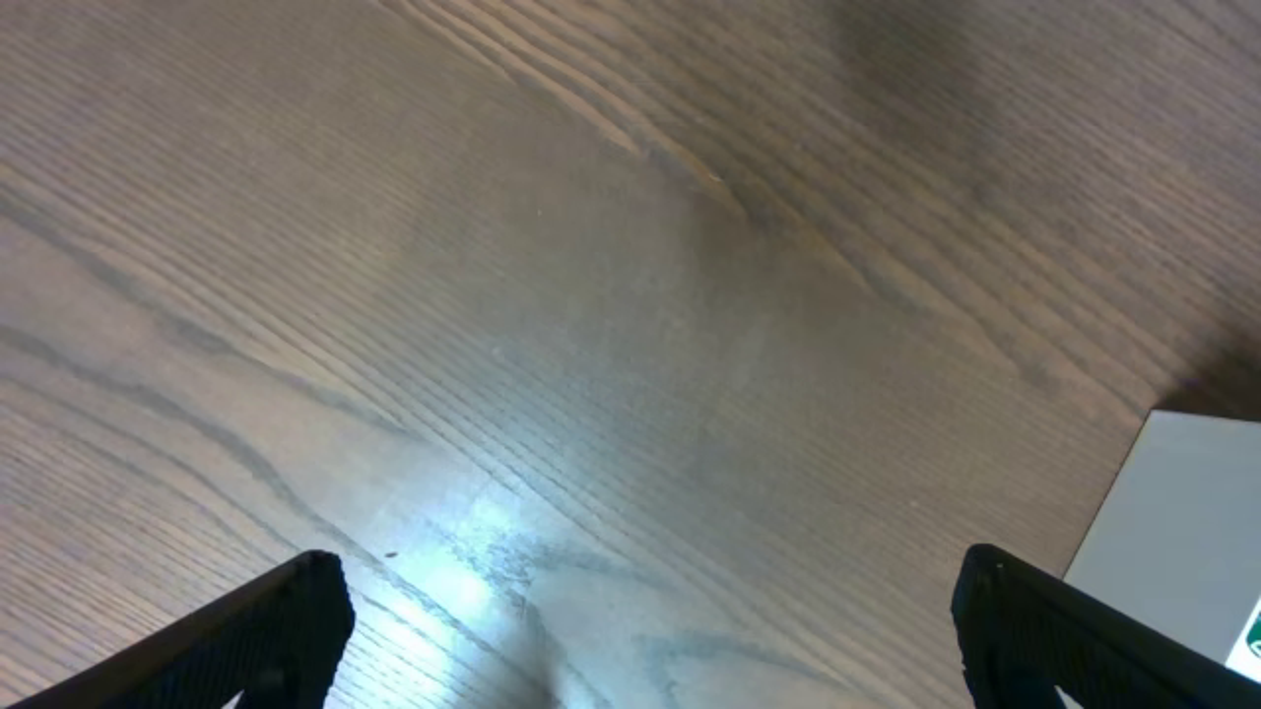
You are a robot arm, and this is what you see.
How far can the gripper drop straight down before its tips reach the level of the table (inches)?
I'd estimate 9.0 in.

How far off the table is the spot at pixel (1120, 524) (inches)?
It's 0.8 in up.

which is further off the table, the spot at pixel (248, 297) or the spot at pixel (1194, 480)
It's the spot at pixel (1194, 480).

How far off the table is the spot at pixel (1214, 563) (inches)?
Its height is 2.9 in.

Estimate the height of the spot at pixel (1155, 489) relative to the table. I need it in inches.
Its height is 1.1 in.

